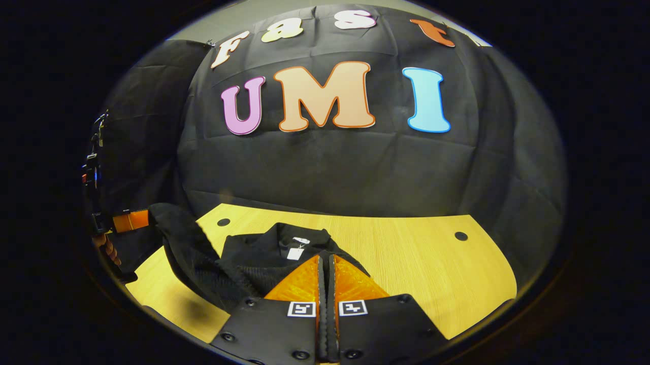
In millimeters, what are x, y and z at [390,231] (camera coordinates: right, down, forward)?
(212, 112, 469)

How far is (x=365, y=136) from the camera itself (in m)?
0.517

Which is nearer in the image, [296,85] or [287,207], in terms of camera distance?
[296,85]

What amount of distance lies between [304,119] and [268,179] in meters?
0.319

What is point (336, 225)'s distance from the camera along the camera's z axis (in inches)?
20.82

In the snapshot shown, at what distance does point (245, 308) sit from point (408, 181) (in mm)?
598

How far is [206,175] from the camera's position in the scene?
0.774m

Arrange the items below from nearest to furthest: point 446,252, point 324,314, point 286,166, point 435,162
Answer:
1. point 324,314
2. point 446,252
3. point 435,162
4. point 286,166

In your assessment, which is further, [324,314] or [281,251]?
[281,251]

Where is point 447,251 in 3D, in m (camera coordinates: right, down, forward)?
(0.349, 0.165, 0.343)

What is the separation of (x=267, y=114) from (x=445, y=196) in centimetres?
77.0

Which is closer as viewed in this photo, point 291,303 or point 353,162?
point 291,303

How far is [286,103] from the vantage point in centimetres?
52.3

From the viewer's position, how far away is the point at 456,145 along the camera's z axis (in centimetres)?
41.1

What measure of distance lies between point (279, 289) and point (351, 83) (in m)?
0.633

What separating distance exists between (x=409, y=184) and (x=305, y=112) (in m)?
0.471

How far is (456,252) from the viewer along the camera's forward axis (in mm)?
327

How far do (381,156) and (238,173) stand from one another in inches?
24.38

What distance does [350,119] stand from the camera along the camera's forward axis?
19.93 inches

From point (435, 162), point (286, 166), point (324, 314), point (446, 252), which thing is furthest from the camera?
point (286, 166)

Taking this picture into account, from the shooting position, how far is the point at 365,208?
620 mm

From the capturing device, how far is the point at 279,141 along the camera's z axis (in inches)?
23.81

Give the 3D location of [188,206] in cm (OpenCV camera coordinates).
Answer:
(-90.9, 6.0, 87.3)
